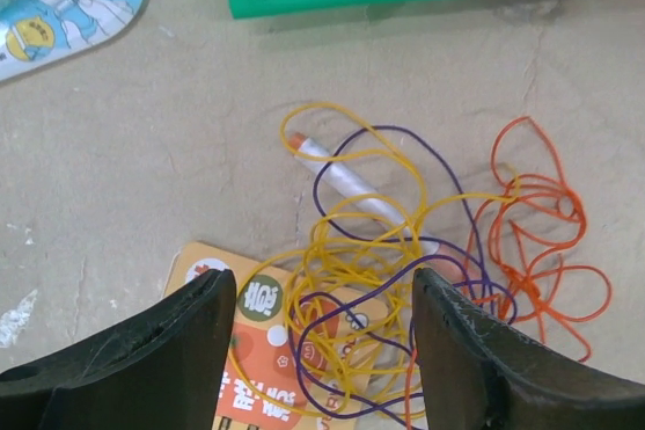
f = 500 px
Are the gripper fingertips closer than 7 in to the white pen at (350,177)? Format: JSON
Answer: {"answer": true}
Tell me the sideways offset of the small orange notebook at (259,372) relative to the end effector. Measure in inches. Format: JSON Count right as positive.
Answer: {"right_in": -1.3}
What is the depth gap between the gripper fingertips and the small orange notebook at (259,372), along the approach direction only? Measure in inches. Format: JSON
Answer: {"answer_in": 0.6}
